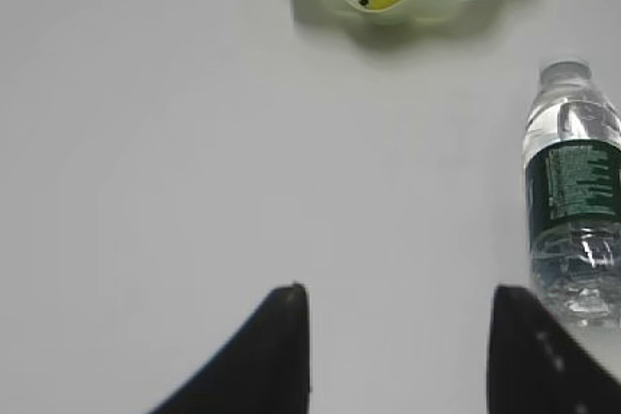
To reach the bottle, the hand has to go right.
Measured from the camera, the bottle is 35.0 cm away.
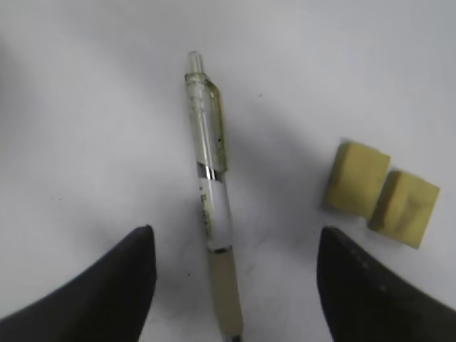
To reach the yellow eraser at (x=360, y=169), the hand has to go right.
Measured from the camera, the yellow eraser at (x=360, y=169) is 16.8 cm away.
